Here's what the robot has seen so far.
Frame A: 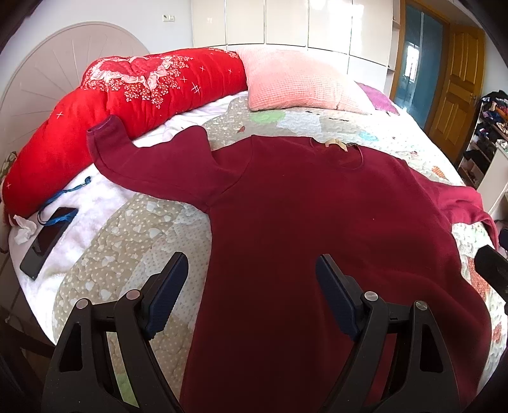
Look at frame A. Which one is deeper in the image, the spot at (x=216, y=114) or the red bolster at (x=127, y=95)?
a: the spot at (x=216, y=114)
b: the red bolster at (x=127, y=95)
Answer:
a: the spot at (x=216, y=114)
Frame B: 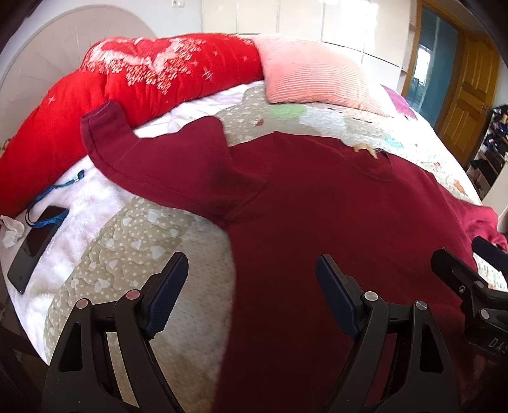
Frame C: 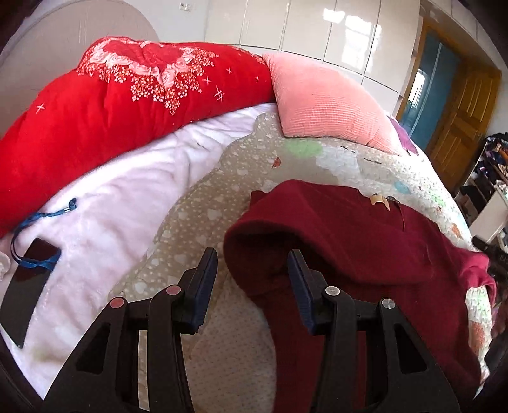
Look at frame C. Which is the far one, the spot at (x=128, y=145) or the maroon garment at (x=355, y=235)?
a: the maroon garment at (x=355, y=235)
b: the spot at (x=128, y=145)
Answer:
b: the spot at (x=128, y=145)
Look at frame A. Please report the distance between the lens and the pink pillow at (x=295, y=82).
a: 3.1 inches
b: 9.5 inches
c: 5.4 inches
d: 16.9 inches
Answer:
d: 16.9 inches
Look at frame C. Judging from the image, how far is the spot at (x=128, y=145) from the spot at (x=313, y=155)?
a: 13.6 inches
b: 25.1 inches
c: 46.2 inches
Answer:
a: 13.6 inches
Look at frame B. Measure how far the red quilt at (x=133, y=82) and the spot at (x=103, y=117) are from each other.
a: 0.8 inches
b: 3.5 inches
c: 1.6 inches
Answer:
b: 3.5 inches
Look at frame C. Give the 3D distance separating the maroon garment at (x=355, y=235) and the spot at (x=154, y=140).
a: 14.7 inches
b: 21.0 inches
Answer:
a: 14.7 inches
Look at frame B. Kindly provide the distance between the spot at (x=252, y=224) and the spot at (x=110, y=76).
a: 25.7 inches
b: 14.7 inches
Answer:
b: 14.7 inches
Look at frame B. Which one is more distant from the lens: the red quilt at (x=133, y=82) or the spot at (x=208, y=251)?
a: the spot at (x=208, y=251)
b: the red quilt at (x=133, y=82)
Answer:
b: the red quilt at (x=133, y=82)
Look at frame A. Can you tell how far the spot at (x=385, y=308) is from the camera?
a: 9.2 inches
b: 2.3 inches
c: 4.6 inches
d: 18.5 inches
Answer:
b: 2.3 inches
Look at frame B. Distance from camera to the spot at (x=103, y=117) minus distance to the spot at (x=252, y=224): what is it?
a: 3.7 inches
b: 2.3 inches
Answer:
b: 2.3 inches
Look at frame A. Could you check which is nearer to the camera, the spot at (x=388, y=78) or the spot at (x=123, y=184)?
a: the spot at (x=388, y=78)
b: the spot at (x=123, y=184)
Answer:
b: the spot at (x=123, y=184)
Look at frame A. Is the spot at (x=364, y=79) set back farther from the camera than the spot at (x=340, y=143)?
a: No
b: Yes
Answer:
b: Yes
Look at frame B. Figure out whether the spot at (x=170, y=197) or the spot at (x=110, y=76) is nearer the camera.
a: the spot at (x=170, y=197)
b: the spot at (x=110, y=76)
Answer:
a: the spot at (x=170, y=197)
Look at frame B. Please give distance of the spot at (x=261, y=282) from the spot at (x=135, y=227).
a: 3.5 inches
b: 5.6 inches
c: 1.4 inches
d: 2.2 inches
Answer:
b: 5.6 inches
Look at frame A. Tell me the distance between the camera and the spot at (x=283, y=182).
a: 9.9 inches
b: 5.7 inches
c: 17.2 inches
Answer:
a: 9.9 inches
